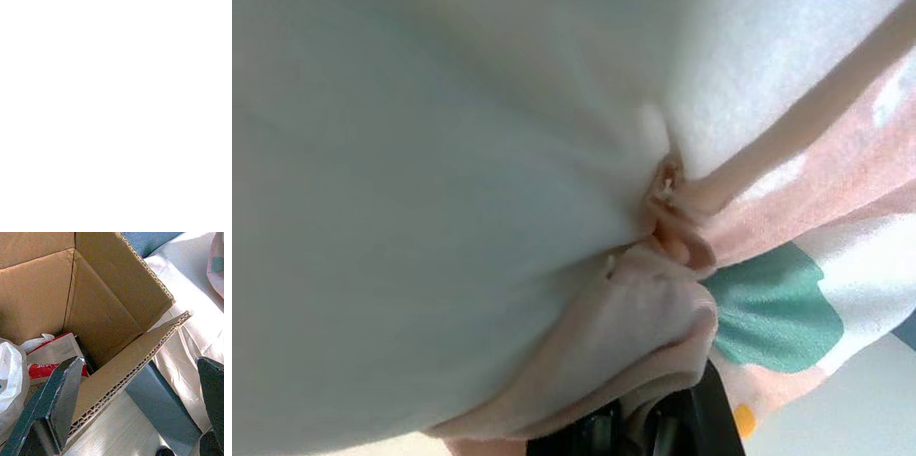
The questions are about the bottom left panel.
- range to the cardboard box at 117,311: 323 millimetres
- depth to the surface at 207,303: 308 millimetres
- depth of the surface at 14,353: 215 millimetres
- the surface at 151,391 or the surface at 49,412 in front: The surface at 49,412
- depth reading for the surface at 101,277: 307 millimetres
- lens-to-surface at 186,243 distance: 371 millimetres
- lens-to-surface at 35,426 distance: 67 millimetres
